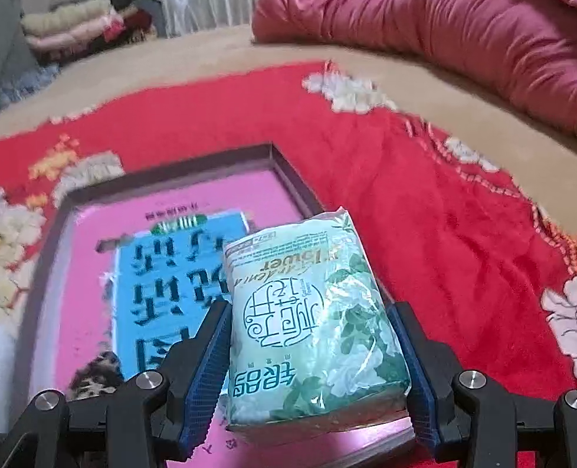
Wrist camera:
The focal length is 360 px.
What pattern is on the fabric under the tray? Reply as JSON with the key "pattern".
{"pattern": "floral"}

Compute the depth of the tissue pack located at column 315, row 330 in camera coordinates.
~10.1cm.

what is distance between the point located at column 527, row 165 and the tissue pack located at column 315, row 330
~37.6cm.

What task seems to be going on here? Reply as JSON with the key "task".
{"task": "picking up or placing a wrapped packet at a tray"}

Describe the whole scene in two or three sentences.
A black gripper is around a teal and white wrapped packet, above a shallow pink and blue tray with a dark rim. The tray rests on red fabric with floral parts. Beige, padded-looking fabric is visible behind it.

